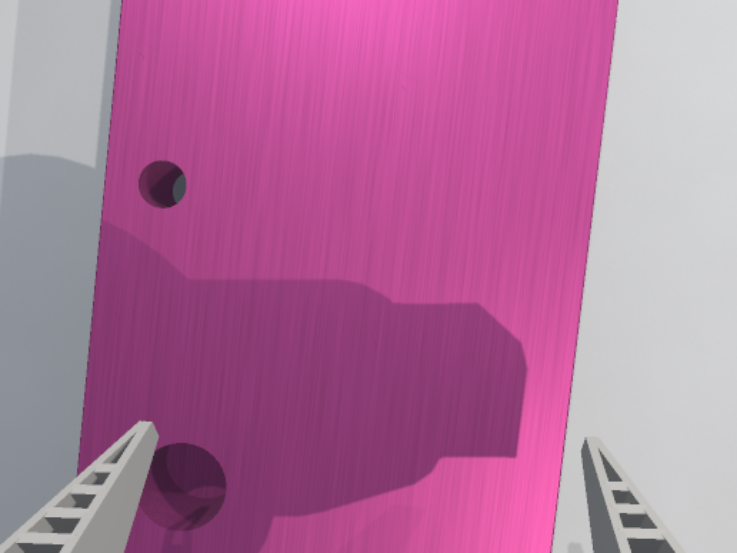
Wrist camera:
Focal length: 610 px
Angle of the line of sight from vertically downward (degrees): 5
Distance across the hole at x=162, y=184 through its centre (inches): 0.4
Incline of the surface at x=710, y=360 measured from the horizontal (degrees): 0
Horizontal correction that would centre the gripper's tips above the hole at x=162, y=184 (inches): 2.8
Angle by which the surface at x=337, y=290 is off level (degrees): 0
